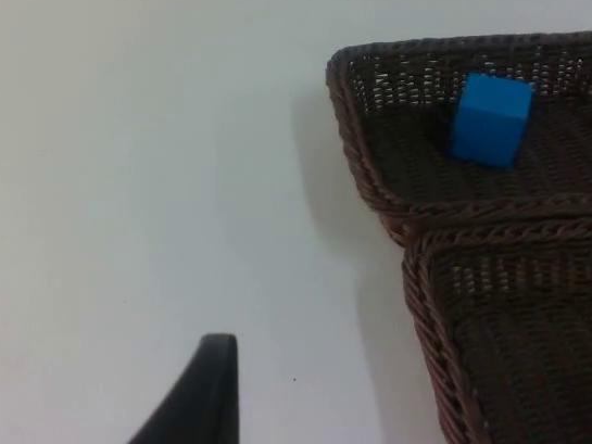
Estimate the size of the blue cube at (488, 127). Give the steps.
Actual size ≈ 6.9 cm
Endpoints: (480, 164), (501, 77)
Size in pixels = √((501 - 480)² + (164 - 77)²) = 89 px
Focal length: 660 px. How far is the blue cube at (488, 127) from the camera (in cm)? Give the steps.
Distance = focal length · actual size / size in pixels = 660 · 6.9 / 89 = 51.2 cm
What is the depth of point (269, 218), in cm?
51.9
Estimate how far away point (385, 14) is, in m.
0.711
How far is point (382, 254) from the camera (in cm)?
49.6
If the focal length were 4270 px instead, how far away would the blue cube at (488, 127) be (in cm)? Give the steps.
Distance = focal length · actual size / size in pixels = 4270 · 6.9 / 89 = 331.0 cm
